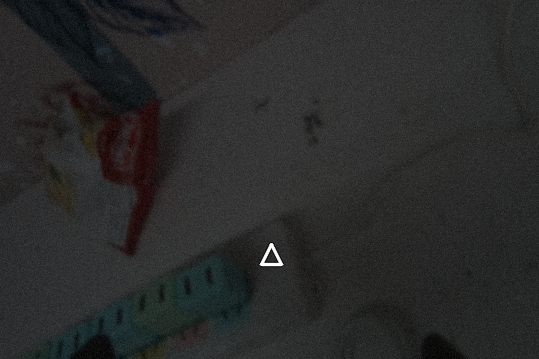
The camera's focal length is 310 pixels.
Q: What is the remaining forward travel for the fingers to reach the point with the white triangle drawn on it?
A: 13.9 cm or so.
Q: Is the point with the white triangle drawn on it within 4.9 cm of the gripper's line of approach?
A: no
